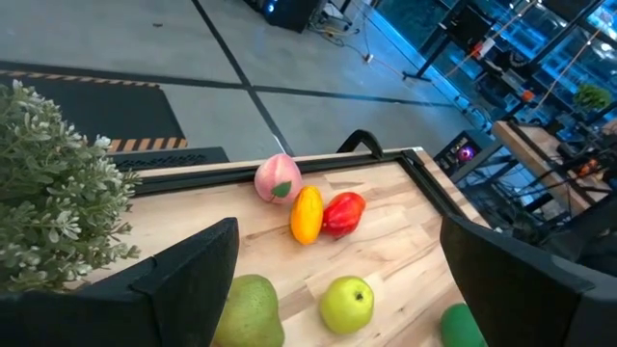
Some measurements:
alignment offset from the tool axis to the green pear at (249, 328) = Left by 8 cm; down by 20 cm.
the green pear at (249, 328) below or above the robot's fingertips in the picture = Below.
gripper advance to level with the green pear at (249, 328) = 15 cm.
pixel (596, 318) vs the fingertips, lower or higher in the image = Lower.
